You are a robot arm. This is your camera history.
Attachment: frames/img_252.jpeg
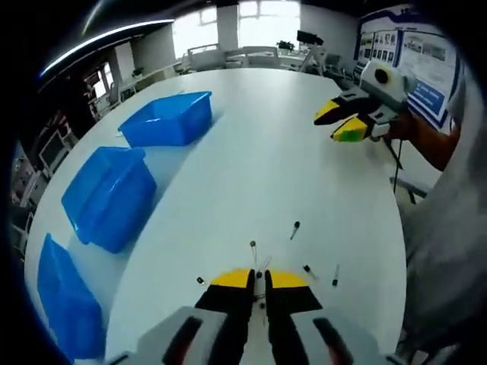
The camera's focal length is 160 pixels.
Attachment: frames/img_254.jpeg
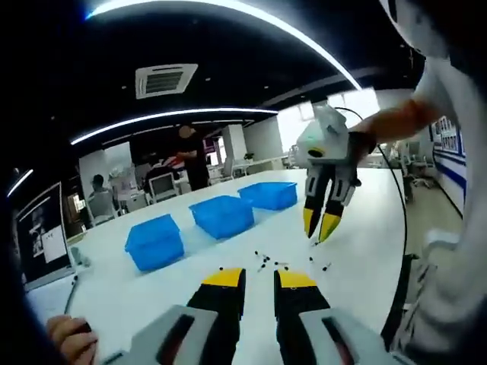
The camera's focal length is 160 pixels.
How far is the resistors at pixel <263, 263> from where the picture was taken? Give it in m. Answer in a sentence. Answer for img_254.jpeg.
Looking through the camera, the resistors at pixel <263, 263> are about 0.228 metres away.

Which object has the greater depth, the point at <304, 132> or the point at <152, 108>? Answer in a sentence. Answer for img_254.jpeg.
Of the point at <304, 132> and the point at <152, 108>, the camera is farther from the point at <152, 108>.

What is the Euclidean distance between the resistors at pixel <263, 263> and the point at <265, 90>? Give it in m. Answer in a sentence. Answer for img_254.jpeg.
The segment joining the resistors at pixel <263, 263> and the point at <265, 90> has a length of 4.289 metres.

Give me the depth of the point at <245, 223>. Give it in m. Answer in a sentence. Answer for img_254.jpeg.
The distance from the camera to the point at <245, 223> is 0.363 metres.

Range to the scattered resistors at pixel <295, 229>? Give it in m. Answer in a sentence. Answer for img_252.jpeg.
The scattered resistors at pixel <295, 229> appear at a camera distance of 0.146 metres.

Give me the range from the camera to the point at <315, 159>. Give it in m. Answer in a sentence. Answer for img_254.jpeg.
Measured from the camera, the point at <315, 159> is 0.230 metres away.

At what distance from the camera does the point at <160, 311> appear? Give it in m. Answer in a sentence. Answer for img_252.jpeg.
The camera is separated from the point at <160, 311> by 0.097 metres.

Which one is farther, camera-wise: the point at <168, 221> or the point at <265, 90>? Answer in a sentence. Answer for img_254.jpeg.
Of the point at <168, 221> and the point at <265, 90>, the one sitting further away is the point at <265, 90>.

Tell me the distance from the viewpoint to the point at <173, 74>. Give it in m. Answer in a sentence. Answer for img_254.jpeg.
In camera coordinates, the point at <173, 74> has a depth of 1.590 metres.

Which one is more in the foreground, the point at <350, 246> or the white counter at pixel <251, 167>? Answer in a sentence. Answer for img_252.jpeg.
Of the point at <350, 246> and the white counter at pixel <251, 167>, nearest the camera position is the point at <350, 246>.

